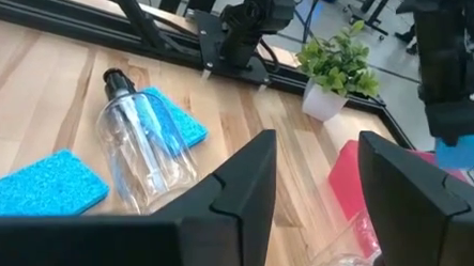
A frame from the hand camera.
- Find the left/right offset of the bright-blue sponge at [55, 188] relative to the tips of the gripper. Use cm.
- Left: 21.2 centimetres.
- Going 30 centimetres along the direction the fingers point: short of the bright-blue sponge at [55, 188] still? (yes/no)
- No.
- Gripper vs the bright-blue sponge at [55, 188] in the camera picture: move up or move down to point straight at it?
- Down.
